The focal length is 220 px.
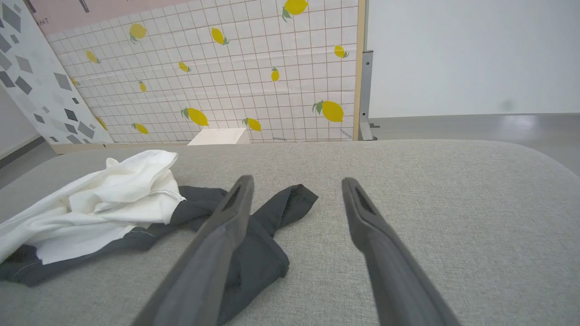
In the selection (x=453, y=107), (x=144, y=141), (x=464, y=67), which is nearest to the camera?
(x=464, y=67)

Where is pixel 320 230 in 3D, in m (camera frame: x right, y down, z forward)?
(0.034, 0.076, 0.246)

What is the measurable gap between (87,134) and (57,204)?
1221 mm

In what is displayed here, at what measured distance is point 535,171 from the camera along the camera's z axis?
0.30 m

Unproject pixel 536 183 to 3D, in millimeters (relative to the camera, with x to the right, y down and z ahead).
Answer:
(323, 28, 276)

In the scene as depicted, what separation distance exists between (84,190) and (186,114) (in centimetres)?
77.6

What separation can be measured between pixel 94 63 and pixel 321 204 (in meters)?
1.18

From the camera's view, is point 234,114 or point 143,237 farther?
point 234,114

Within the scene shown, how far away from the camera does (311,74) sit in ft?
2.59

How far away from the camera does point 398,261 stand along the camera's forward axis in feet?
0.22

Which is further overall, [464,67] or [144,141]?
[144,141]

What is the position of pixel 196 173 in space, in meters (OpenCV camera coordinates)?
(-0.153, 0.019, 0.369)

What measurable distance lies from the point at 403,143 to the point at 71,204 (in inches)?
19.51

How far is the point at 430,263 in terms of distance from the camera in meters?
0.20

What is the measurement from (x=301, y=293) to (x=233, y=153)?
0.906 feet

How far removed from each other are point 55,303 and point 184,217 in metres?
0.15

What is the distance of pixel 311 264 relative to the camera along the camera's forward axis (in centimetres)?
21.6

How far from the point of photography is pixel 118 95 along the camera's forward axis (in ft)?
3.27

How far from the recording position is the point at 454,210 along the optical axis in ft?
0.82

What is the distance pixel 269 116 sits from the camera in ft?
3.03

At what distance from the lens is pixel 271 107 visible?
89.7 centimetres

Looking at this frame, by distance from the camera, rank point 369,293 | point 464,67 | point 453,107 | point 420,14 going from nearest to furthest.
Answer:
point 369,293, point 420,14, point 464,67, point 453,107

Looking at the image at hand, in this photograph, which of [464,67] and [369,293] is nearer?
[369,293]
